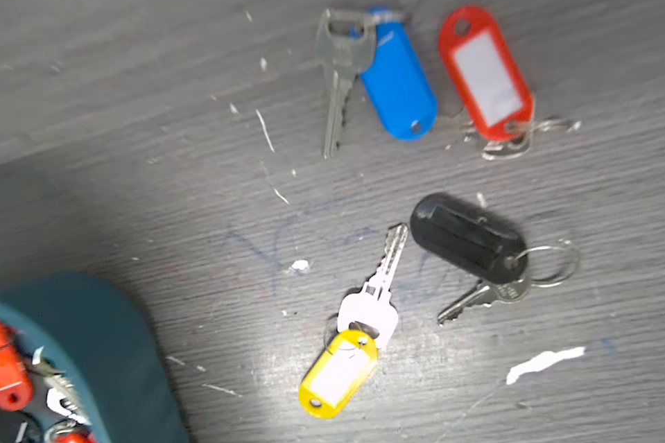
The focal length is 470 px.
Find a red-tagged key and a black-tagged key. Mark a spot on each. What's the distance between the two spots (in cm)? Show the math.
Red-tagged key: at (480, 64), depth ~ 17.4 cm
Black-tagged key: at (453, 227), depth ~ 19.2 cm
Gap in the image plane ~ 5.6 cm
Depth gap = 19.2 - 17.4 = 1.8 cm
Total distance = sqrt(gap in the image plane**2 + depth gap**2) = sqrt(5.6**2 + 1.8**2) = 5.9 cm
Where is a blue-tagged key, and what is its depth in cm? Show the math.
Pixel: (397, 85)
Edges: (367, 95), (422, 70)
Apparent size = sqrt((422 - 367)**2 + (95 - 70)**2) = 60 px
Actual size ~ 2.3 cm
Distance = focal length * actual size / apparent size = 470 * 2.3 / 60 = 18.0 cm
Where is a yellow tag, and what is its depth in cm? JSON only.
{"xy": [347, 362], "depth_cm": 21.4}
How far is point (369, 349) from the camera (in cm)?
21.1
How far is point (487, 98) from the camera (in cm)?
17.6
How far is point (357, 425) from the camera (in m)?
0.225
